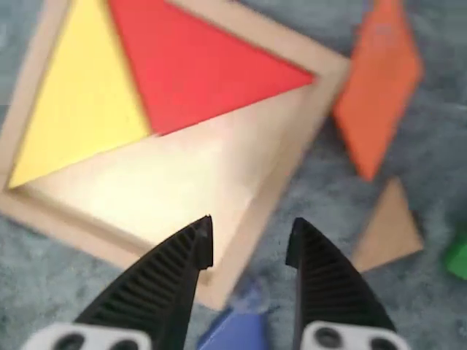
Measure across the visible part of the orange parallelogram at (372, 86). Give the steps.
Real span ≈ 2.6 cm
Endpoints: (348, 78), (408, 98)
Apparent span = sqrt((408 - 348)^2 + (98 - 78)^2) = 63 px
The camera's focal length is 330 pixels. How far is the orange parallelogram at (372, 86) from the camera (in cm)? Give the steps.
Distance from the camera = focal length * real span / apparent span = 330 * 2.6 / 63 = 13.6 cm
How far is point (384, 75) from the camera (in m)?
0.133
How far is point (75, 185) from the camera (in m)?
0.158
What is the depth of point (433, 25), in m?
0.131
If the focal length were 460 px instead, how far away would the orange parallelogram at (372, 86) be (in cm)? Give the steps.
Distance from the camera = focal length * real span / apparent span = 460 * 2.6 / 63 = 19.0 cm
